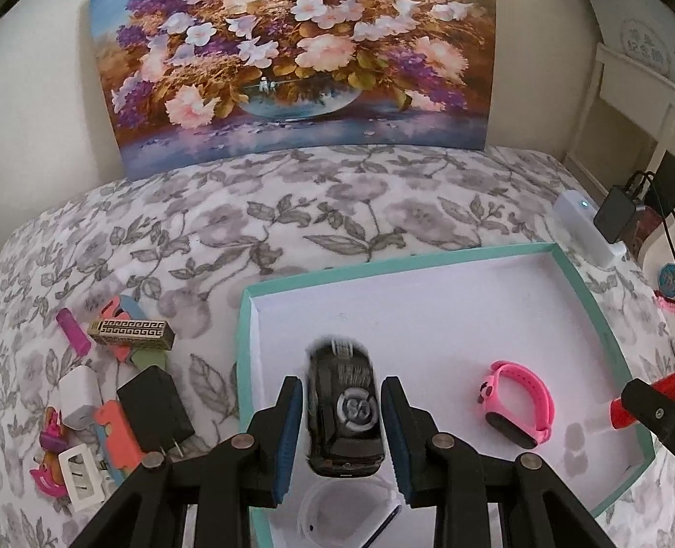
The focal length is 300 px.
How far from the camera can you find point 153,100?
13.18 inches

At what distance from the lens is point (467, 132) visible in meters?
0.394

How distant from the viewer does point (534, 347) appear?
7.90 inches

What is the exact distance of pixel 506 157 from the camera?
411mm

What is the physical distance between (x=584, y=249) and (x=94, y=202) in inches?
29.65

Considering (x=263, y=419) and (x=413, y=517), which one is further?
(x=413, y=517)

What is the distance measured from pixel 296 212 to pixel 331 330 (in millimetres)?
147

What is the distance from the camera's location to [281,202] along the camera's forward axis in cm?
32.6

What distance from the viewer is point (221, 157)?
0.413 meters

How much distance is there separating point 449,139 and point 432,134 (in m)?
0.029

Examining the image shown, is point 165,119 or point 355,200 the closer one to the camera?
point 355,200

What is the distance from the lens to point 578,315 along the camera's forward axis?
213 millimetres

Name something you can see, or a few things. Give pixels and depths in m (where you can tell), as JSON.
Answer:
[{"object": "flower painting", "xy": [291, 62], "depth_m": 0.329}, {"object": "pink wristband", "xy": [517, 407]}, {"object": "white charger", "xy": [77, 395]}, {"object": "black toy car", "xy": [344, 412], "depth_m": 0.102}, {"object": "pink tube", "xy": [73, 332]}, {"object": "black charger", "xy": [153, 412], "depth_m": 0.156}]

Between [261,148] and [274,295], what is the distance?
284 mm

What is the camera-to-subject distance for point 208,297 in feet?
0.806

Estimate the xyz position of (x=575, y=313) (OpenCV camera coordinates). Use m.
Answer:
(0.226, 0.030, 0.216)

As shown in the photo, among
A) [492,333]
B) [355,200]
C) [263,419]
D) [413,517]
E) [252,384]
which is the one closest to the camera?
[263,419]

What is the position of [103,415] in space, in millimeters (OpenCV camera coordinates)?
(-179, 100, 156)
